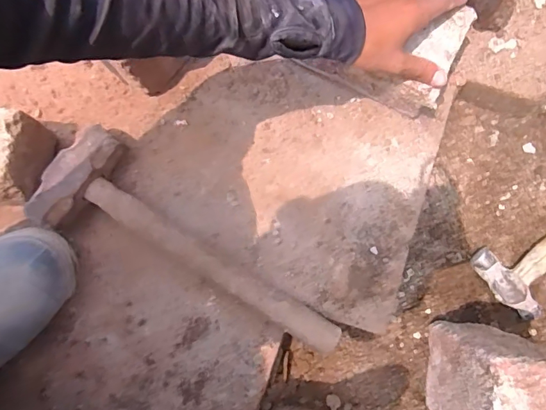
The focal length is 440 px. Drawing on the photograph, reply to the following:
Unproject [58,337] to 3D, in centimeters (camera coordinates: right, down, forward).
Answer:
(-22.2, 13.9, 51.7)

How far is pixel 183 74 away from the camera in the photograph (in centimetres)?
55.3

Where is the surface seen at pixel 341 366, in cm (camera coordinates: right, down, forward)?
(8.5, 19.6, 54.1)

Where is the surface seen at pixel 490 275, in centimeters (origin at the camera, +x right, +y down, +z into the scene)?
(26.7, 8.7, 51.2)

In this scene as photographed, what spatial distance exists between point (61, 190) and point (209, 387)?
25.4cm

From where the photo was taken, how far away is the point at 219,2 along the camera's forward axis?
0.986ft

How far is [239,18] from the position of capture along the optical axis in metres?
0.32

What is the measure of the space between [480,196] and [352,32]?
0.29m

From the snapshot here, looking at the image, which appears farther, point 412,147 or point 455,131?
point 455,131

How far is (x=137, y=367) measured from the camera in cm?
49.8

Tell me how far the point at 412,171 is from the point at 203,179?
0.790ft

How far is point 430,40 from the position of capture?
434mm

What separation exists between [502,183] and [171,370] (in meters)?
0.45

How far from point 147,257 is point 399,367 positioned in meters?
0.32

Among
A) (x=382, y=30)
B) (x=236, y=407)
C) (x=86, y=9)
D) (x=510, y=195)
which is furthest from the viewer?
(x=510, y=195)

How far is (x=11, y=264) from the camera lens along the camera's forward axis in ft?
1.58

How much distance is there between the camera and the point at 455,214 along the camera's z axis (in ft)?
1.78

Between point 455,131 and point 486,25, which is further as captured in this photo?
point 455,131

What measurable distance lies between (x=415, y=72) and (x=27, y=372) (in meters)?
0.50

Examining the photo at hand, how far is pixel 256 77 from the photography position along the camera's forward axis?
0.54m

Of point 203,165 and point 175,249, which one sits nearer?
point 175,249

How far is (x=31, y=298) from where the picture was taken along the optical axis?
488mm

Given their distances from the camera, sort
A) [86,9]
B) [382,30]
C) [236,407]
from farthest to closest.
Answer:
[236,407] → [382,30] → [86,9]
